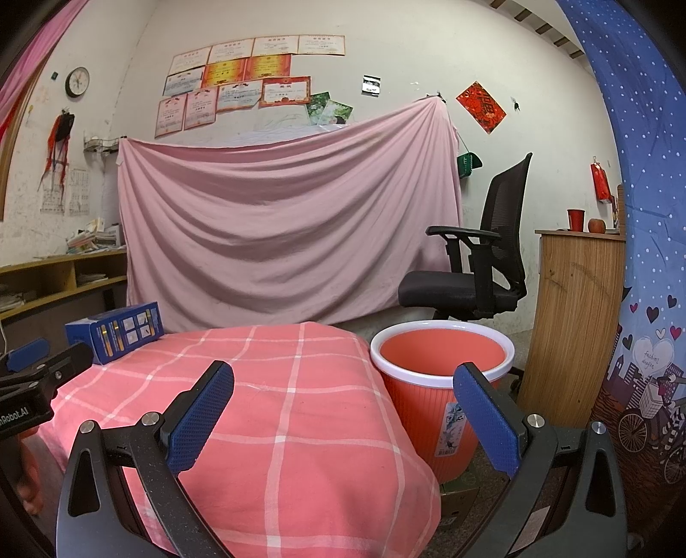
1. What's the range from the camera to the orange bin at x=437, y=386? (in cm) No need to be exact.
About 33 cm.
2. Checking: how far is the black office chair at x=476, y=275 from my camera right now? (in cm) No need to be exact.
Estimated at 68 cm.
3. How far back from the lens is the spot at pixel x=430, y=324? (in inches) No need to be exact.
That's 22 in.
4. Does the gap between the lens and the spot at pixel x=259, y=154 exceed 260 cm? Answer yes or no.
no
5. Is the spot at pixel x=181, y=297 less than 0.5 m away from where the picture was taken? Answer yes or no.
no
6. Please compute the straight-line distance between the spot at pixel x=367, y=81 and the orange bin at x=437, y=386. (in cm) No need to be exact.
Looks like 153 cm.
